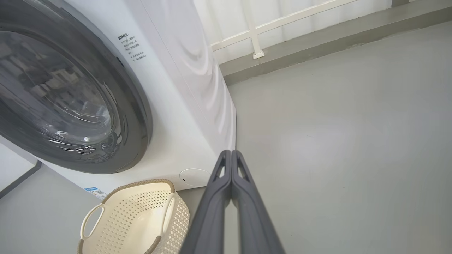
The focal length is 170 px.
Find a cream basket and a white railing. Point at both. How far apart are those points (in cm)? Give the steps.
Cream basket: pixel (142, 224), depth: about 57.2 cm
White railing: pixel (255, 30), depth: about 99.4 cm
Difference in the image plane: about 98.4 cm
Depth difference = 99.4 - 57.2 = 42.2 cm
Distance = sqrt(difference in the image plane^2 + depth difference^2) = sqrt(98.4^2 + 42.2^2) = 107.1 cm
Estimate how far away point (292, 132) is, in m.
0.590
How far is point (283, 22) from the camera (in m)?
0.964
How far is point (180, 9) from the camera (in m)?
0.444
